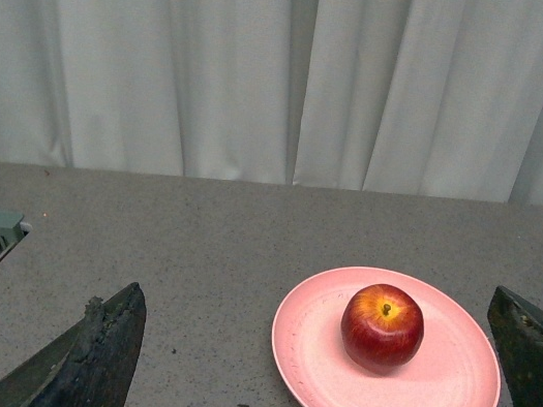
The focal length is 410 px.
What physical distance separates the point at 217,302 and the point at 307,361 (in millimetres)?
134

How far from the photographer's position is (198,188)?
2.403 feet

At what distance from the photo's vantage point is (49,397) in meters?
0.06

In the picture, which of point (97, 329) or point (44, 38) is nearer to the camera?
point (97, 329)

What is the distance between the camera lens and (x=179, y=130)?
28.66 inches

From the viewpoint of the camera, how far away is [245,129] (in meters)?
0.71

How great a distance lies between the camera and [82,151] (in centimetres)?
75.8

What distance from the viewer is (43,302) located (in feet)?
1.56

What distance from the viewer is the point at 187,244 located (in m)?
0.59

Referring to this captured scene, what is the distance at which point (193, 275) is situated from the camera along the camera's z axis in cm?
52.9

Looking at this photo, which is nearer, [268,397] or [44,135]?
[268,397]

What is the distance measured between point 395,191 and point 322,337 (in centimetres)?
39.2

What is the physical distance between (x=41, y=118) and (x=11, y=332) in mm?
436

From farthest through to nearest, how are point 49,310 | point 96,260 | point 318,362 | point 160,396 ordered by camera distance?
point 96,260
point 49,310
point 318,362
point 160,396

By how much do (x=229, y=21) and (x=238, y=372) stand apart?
48.9 centimetres

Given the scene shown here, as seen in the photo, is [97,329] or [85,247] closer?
[97,329]

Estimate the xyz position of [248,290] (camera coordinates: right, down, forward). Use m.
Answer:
(-0.028, 0.109, 0.509)

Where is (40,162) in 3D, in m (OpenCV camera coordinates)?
(-0.431, -0.076, 0.775)

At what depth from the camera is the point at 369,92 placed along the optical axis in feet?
2.17

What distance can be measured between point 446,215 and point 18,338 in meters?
0.64

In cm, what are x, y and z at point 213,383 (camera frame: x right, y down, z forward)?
(-5.6, 17.5, 39.2)

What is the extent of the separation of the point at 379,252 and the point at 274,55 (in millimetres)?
334

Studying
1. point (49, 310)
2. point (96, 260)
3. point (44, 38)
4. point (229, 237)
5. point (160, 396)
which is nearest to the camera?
point (160, 396)
